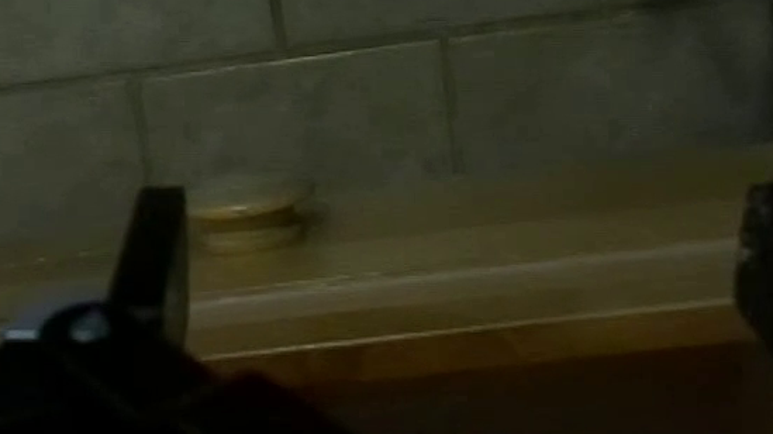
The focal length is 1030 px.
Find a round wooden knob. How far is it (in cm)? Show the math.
Pixel: (247, 219)
Endpoints: (250, 176), (250, 250)
Size in pixels = 250 - 176 = 74 px
Actual size ≈ 2.3 cm
Depth = focal length * actual size / size in pixels = 1030 * 2.3 / 74 = 32.0 cm
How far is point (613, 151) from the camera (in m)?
0.987
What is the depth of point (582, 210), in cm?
30.9
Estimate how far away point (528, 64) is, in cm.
98.3
